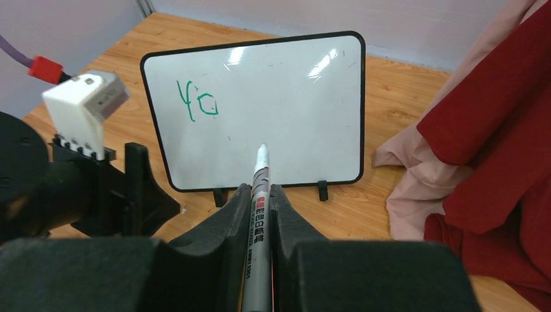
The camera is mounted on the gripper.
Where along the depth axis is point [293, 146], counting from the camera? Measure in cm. 39.0
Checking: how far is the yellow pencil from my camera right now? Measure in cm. yellow pencil not found
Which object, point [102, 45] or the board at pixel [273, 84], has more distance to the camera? point [102, 45]
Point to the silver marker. [258, 214]
